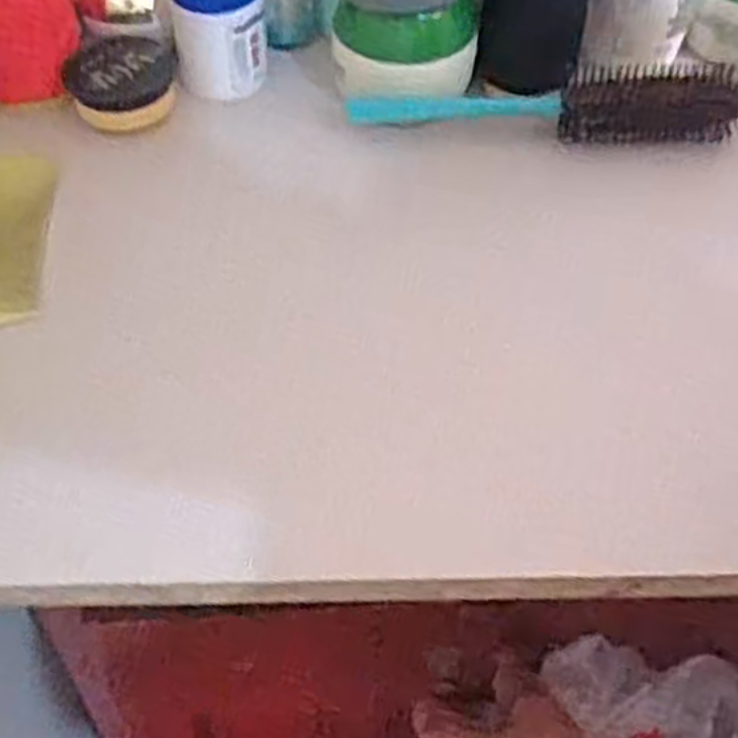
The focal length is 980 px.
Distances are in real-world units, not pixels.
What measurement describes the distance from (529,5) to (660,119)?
0.368 ft

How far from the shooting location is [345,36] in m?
0.527

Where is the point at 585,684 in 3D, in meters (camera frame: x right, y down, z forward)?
(0.104, 0.151, 0.470)

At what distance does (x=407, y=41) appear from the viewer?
0.531 meters

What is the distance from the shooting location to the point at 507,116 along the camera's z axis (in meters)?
0.521

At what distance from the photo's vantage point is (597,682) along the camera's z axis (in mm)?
469

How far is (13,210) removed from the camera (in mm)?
490

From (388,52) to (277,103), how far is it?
0.065 m

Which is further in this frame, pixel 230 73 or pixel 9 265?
pixel 230 73

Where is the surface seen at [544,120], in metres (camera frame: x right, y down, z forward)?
(0.090, -0.128, 0.522)

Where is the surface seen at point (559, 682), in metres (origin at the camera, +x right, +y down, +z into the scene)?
(0.091, 0.151, 0.470)

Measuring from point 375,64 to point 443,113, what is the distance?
0.044 m

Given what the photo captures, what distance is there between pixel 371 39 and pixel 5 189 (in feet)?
0.673

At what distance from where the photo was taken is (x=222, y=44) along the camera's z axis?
20.88 inches

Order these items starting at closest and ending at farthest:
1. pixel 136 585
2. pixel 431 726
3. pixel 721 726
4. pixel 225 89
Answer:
pixel 136 585 → pixel 431 726 → pixel 721 726 → pixel 225 89

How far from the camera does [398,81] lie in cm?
53.0

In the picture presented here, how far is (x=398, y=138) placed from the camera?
1.718 feet

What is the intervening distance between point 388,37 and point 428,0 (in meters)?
0.039

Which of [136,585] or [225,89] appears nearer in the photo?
[136,585]

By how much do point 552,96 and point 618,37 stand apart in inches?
3.09

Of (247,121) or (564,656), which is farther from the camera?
(247,121)

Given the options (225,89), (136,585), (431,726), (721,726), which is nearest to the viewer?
(136,585)

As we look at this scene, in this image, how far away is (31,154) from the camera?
52.0 cm
